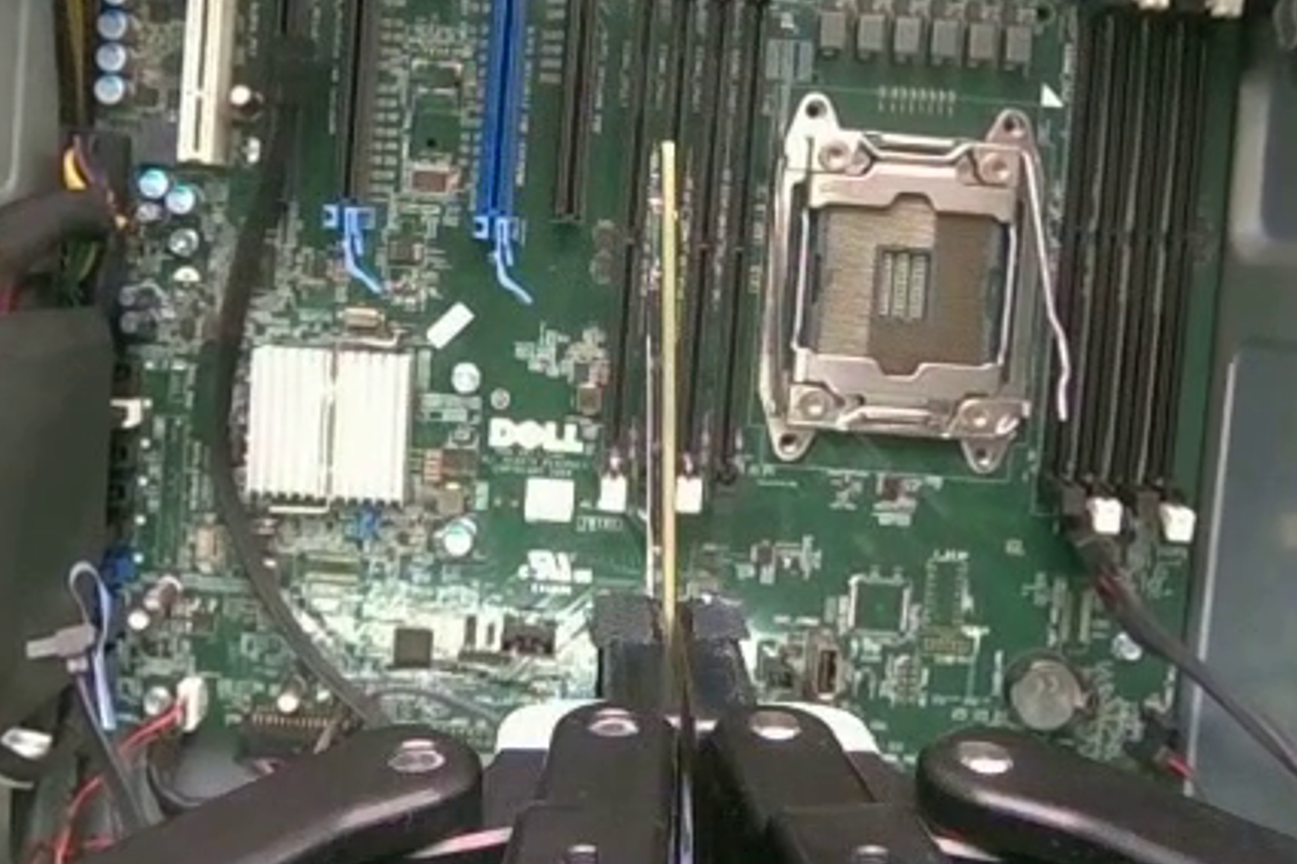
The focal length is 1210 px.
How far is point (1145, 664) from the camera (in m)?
0.348
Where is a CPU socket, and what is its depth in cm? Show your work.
Location: (898, 303)
Edge pixels: (892, 435), (911, 136)
Apparent span = √((911 - 892)² + (435 - 136)²) = 300 px
Real span ≈ 8.4 cm
Distance from the camera = focal length × real span / apparent span = 1210 × 8.4 / 300 = 33.9 cm
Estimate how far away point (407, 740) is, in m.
0.104
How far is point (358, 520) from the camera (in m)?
0.343
